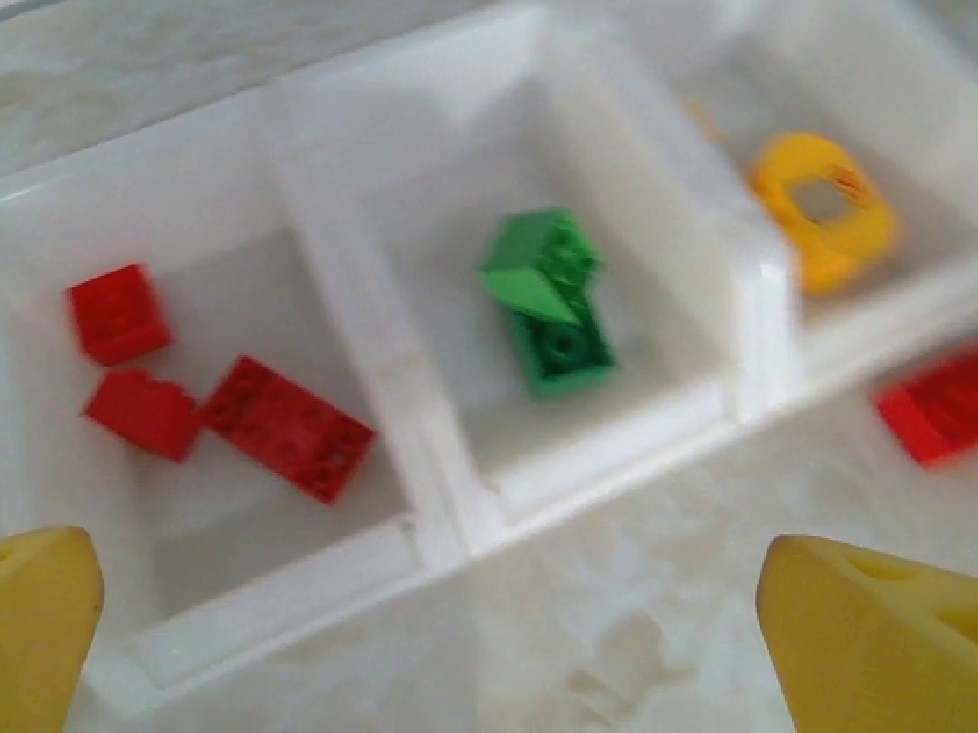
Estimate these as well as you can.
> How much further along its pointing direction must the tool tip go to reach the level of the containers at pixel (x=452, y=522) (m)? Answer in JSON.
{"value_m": 0.101}
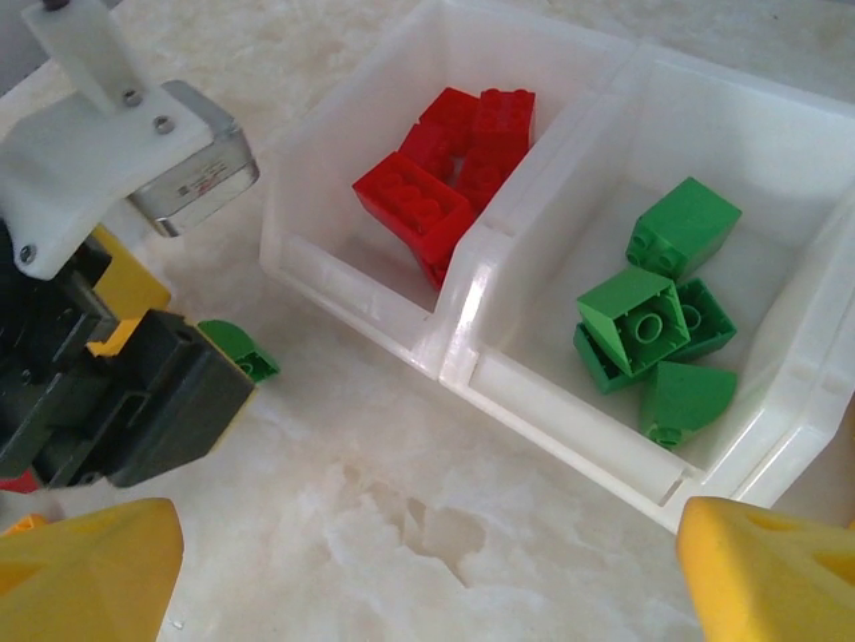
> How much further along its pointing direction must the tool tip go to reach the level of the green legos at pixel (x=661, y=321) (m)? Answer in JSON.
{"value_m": 0.133}
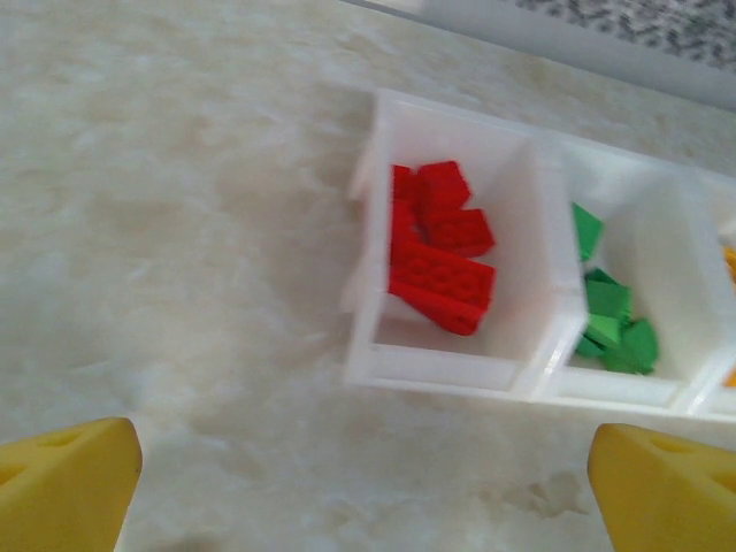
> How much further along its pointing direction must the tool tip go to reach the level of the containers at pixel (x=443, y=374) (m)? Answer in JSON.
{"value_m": 0.147}
